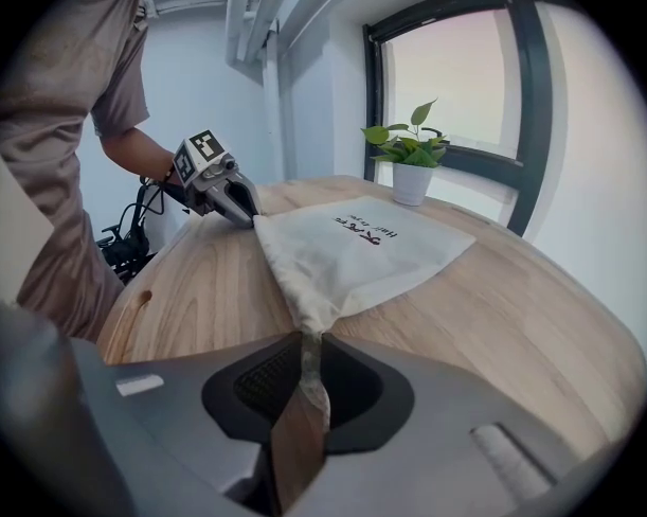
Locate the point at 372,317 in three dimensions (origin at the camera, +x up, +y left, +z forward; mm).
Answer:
(-52, -43, 135)

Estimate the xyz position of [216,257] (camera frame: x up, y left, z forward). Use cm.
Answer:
(0.1, 15.5, 20.5)

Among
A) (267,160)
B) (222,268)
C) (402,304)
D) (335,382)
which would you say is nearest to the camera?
(335,382)

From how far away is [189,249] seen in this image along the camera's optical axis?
0.229 metres

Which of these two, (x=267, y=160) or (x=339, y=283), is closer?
(x=339, y=283)

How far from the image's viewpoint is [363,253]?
0.174 m

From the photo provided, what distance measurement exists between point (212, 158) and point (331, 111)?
0.879 meters

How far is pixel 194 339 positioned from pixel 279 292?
0.089 m

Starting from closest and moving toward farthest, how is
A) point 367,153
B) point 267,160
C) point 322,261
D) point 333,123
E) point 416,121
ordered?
point 322,261
point 416,121
point 333,123
point 367,153
point 267,160

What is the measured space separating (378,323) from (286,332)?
75 millimetres

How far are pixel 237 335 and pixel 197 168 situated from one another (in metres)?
0.249

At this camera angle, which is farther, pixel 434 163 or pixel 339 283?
pixel 434 163

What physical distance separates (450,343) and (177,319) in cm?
24.7

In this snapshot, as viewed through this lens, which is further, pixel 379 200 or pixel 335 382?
pixel 379 200

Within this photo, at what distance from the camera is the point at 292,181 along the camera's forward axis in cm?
69.5

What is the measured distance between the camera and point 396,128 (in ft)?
0.961

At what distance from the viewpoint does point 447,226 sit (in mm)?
265

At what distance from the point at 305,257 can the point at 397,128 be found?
373 mm

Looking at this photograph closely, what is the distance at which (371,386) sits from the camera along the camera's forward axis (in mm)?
58

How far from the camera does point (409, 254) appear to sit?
0.175 m

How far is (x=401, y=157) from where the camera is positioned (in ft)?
1.026

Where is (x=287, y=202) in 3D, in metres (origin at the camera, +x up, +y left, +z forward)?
(0.147, 0.094, 0.403)

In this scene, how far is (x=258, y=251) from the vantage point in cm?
21.3
